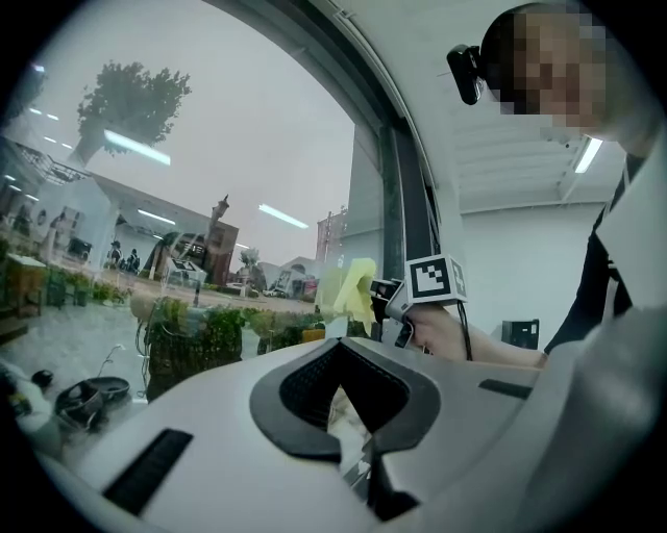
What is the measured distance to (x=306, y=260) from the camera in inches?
20.53

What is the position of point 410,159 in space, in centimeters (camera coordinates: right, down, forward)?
(46.3, -63.6, 81.3)

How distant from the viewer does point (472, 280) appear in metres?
1.84

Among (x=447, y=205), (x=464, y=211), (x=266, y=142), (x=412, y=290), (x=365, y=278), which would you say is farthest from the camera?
(x=464, y=211)

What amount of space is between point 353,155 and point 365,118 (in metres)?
0.47

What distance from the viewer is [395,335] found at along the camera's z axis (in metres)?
0.22

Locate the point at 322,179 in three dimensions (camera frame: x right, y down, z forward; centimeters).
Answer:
(-4.9, -33.4, 58.5)

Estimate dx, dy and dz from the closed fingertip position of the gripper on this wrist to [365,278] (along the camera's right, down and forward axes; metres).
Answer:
(0.048, -0.024, 0.178)

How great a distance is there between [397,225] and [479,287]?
209.1cm

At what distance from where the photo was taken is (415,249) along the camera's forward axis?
68.0cm

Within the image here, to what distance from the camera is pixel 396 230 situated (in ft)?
2.45

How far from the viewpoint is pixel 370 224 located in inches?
30.45

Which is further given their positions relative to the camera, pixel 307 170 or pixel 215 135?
pixel 307 170

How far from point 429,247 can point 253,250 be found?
27.39 inches

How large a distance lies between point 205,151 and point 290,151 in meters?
0.28

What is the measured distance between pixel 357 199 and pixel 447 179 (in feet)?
4.77

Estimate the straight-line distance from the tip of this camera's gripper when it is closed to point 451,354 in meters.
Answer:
0.18

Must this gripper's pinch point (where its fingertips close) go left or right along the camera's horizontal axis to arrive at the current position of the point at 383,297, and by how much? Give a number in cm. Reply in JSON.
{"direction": "right", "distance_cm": 7.1}

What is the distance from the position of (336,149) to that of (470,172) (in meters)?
2.00

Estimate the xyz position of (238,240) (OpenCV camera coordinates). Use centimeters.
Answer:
(-25.1, -5.7, 36.9)

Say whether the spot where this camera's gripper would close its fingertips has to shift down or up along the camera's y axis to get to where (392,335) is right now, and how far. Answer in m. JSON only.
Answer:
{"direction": "down", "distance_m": 0.059}

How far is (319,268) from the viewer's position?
1.812 feet

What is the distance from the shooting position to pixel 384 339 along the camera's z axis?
22.9 cm

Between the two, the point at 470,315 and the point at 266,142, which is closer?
the point at 266,142

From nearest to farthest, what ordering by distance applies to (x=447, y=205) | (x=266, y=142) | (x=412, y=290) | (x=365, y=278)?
(x=412, y=290)
(x=365, y=278)
(x=266, y=142)
(x=447, y=205)

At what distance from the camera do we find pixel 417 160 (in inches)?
30.97

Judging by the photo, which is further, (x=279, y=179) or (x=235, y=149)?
(x=279, y=179)
